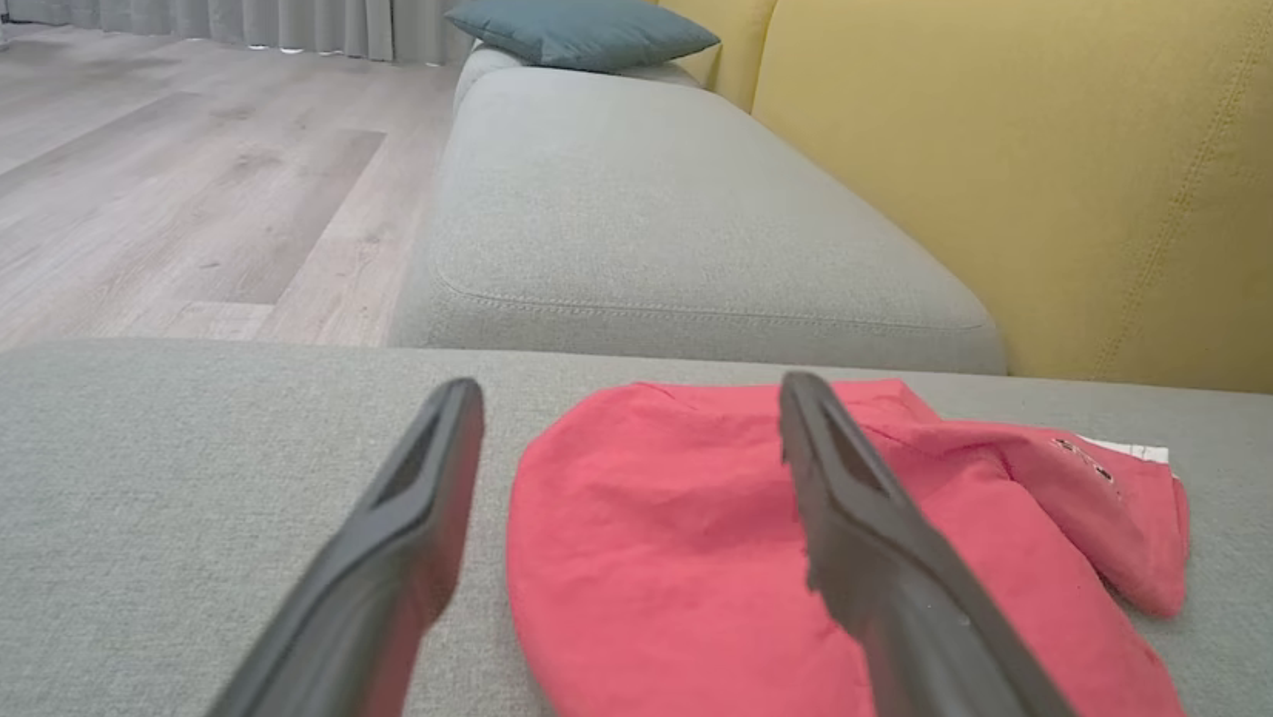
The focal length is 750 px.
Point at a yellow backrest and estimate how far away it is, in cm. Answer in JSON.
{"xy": [1162, 128], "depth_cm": 60.3}
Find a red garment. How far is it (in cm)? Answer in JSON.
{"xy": [697, 665], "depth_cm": 21.4}
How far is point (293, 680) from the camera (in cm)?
6.2
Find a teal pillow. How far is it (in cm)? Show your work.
Pixel: (567, 28)
Endpoints: (461, 30), (706, 30)
Span in the image = 706 - 461 = 245 px
Real span ≈ 57.6 cm
Distance from the camera = focal length · real span / span in the image = 750 · 57.6 / 245 = 176.3 cm
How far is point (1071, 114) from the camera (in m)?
0.697
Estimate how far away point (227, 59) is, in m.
3.035
